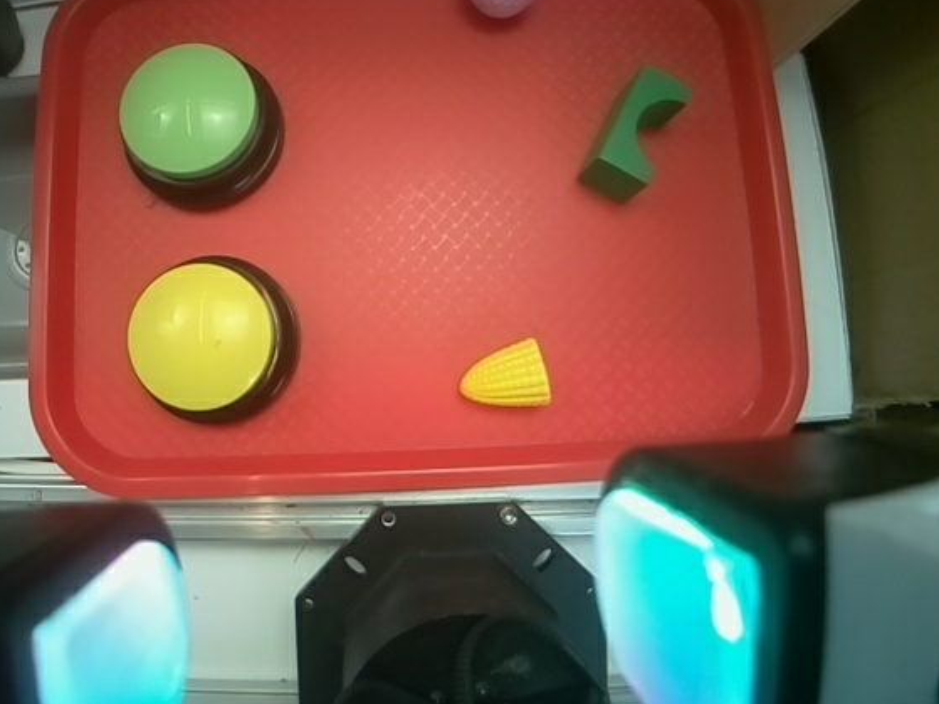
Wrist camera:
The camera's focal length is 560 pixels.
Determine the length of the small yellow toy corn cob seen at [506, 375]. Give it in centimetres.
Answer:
4.5
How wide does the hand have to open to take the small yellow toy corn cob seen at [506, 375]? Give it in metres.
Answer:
0.030
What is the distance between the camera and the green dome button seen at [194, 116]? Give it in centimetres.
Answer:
27.3
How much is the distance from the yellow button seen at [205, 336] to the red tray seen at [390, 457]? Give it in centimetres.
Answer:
11.1
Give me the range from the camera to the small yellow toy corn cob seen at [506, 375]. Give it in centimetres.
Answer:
28.9
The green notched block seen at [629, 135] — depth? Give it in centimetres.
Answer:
28.0
